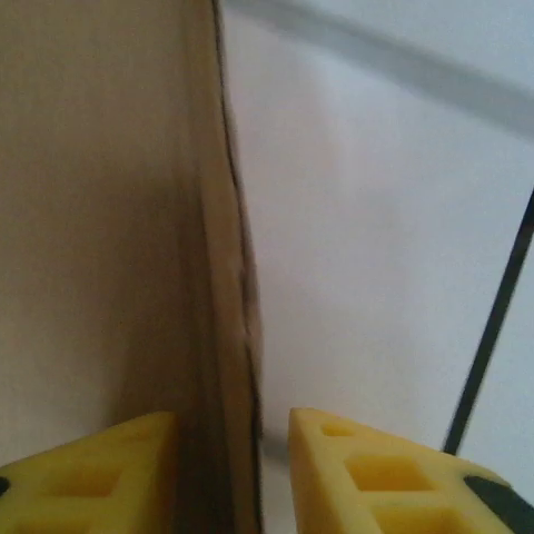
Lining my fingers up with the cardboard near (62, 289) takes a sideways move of 4 cm left.
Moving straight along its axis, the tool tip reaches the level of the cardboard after 2 cm.
